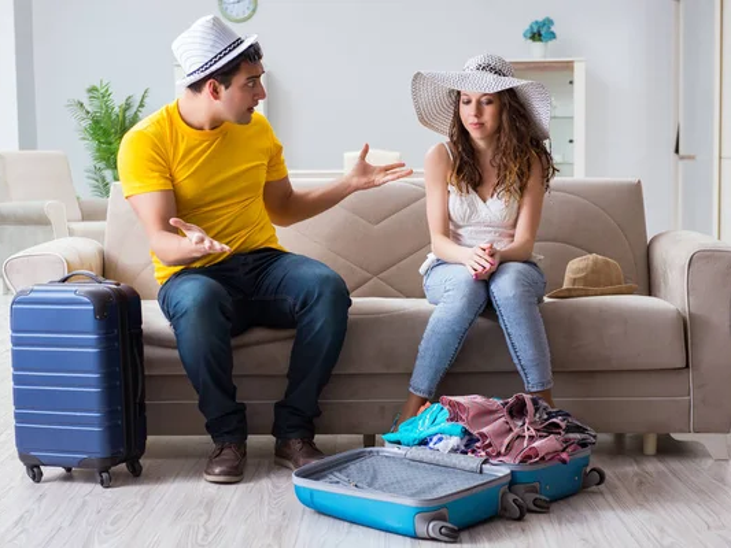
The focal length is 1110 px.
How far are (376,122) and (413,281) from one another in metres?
5.51

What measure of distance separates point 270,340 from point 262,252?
10.8 inches

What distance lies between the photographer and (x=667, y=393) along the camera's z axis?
2.94 m

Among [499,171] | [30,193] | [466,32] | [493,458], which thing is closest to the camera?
[493,458]

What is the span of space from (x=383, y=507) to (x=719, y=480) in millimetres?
927

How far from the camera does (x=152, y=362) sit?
292 centimetres

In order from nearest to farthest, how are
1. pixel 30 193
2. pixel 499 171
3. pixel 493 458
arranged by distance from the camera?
pixel 493 458 → pixel 499 171 → pixel 30 193

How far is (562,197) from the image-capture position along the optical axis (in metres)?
3.44

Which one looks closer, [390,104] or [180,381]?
[180,381]

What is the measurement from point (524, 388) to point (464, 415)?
0.39m

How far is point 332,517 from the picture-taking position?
2464mm

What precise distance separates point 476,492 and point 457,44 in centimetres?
682

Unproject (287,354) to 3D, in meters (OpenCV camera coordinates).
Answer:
(-0.21, 0.21, 2.92)

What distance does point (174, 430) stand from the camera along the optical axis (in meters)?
2.97

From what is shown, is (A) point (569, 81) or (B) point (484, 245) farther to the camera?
(A) point (569, 81)

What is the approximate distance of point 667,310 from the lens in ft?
9.56

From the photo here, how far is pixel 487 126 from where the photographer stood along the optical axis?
306 cm

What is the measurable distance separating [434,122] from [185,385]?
1.06 m

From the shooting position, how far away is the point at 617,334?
9.52ft

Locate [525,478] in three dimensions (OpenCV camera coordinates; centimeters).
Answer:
(36, 46, 249)

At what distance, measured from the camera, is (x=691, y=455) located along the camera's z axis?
3.00m

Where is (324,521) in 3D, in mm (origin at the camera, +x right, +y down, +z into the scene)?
(-90, 543, 2439)
